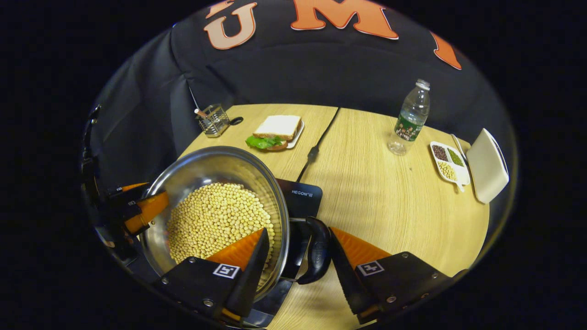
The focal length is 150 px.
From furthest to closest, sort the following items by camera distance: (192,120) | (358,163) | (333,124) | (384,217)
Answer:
(192,120) → (333,124) → (358,163) → (384,217)

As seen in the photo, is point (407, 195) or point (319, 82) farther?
point (319, 82)

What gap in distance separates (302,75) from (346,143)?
35.7cm

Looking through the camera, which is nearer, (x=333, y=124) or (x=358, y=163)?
(x=358, y=163)

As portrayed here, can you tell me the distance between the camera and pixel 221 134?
0.521 m

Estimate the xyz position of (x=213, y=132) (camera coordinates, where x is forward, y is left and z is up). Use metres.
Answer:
(0.484, 0.309, 0.156)

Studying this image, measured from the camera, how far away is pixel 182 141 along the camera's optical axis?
2.705 feet

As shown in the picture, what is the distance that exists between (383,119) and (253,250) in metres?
0.579

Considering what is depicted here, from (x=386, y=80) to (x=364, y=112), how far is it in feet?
0.589

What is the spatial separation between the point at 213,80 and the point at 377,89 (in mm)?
731

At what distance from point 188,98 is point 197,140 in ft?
1.345

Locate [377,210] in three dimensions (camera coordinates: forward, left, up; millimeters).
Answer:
(259, -173, -99)

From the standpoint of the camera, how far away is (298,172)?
347 mm

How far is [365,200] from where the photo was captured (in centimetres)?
27.9

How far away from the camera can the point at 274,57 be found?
16.13 inches

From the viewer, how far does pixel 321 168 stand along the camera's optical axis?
0.345 m

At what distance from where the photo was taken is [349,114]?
19.18 inches

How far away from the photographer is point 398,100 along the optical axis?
0.400 metres

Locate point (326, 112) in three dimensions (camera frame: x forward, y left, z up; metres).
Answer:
(0.510, -0.122, 0.240)

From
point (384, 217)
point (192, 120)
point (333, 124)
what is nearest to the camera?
point (384, 217)

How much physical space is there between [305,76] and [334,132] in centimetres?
29.4

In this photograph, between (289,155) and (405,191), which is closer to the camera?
(405,191)

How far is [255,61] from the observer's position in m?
0.427
